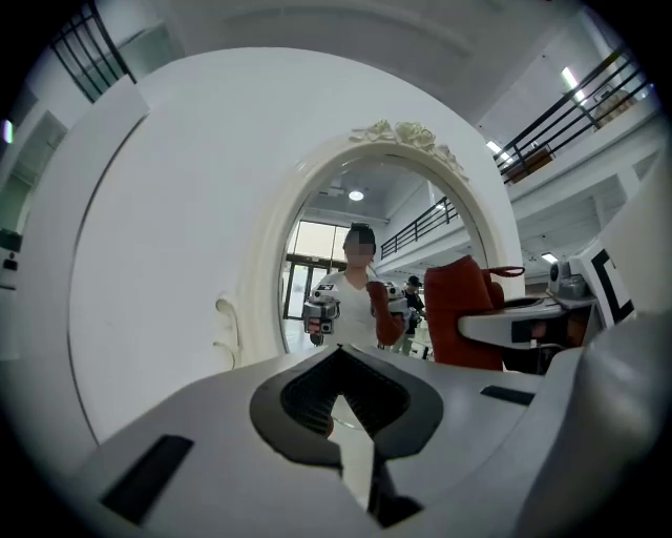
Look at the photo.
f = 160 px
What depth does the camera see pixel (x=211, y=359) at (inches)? Estimated at 6.8 inches.
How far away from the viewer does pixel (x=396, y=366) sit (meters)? Estimated at 0.073 meters.
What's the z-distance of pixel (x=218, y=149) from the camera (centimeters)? It's 22.7 centimeters away.
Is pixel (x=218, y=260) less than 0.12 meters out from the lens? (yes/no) No.
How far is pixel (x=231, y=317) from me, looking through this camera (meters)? I'd estimate 0.186 meters.
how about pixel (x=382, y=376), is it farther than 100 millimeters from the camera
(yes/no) No.
